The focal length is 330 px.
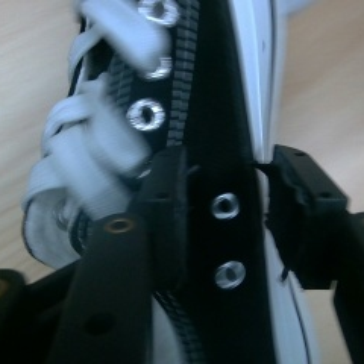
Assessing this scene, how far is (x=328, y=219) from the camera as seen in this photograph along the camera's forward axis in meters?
0.08

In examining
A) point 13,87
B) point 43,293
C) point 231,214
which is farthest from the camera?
point 13,87

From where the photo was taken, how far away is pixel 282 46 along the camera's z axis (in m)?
0.19

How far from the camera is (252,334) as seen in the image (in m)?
0.10

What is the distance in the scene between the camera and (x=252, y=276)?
0.323 ft

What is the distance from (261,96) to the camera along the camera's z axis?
0.10 metres

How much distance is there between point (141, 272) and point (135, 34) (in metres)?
0.07

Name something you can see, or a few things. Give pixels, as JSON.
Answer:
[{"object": "white laces", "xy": [87, 143]}]

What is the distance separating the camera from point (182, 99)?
0.10 m

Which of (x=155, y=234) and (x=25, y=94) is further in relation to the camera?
(x=25, y=94)

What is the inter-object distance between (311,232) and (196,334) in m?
0.05

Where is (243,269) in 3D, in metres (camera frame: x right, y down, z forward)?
(0.019, 0.026, 0.098)

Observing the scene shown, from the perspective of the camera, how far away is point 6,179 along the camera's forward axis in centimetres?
17.0

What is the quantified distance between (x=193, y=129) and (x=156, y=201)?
0.106 ft

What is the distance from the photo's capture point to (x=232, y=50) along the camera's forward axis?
0.327ft

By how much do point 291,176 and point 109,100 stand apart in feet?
0.20

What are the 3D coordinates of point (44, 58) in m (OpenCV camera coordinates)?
(-0.070, -0.064, 0.175)
